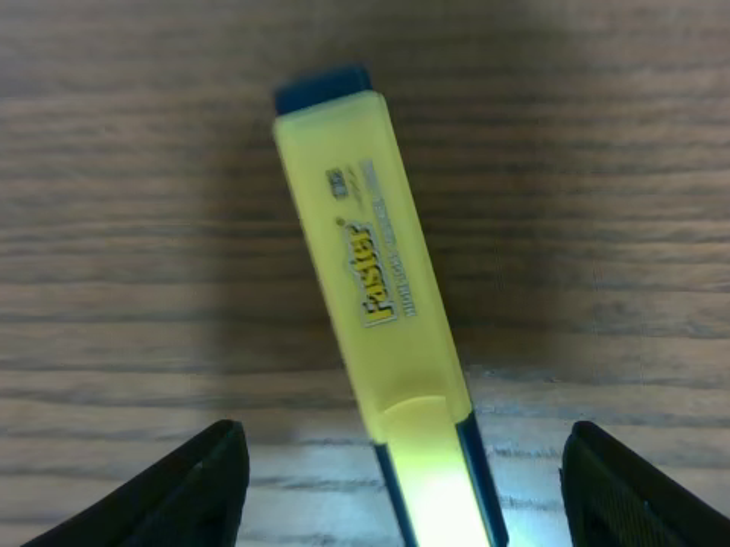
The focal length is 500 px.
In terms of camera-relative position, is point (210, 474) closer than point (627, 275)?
Yes

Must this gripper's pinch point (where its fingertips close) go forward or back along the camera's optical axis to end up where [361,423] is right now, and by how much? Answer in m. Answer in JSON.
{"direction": "forward", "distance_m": 0.029}

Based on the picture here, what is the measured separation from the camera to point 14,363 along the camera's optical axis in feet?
0.430

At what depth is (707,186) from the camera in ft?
0.373

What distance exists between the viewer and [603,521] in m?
0.077

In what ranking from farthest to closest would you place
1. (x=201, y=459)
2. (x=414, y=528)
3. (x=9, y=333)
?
1. (x=9, y=333)
2. (x=414, y=528)
3. (x=201, y=459)

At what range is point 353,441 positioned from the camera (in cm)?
12.5

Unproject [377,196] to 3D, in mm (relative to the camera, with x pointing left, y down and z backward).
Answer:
(-3, -16, -106)

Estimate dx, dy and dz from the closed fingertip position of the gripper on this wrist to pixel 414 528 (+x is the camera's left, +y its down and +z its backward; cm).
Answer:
(-0.5, 2.3, -1.3)

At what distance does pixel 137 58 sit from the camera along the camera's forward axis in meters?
0.124

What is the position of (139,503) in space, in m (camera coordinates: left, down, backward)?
(0.029, 0.030, -0.066)

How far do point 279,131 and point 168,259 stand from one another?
0.145 feet

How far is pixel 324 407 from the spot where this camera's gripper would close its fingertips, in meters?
0.034

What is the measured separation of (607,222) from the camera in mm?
116

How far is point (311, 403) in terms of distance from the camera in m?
0.125

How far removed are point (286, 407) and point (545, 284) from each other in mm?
71

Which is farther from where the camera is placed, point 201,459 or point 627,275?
point 627,275

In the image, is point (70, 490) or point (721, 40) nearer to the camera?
point (721, 40)

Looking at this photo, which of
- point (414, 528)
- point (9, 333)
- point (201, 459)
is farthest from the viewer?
point (9, 333)

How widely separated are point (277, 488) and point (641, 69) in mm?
137

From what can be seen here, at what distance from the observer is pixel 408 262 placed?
0.107 m

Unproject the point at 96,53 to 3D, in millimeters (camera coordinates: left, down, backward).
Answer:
(66, -54, -125)

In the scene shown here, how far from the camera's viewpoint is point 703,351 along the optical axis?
11.6 cm

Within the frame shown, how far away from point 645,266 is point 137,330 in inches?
5.01

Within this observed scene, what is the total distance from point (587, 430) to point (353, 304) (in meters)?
0.052

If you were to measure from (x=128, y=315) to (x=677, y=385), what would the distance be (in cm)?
13.8

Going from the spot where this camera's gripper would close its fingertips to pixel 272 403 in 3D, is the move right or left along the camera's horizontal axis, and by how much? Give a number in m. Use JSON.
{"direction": "left", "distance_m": 0.029}
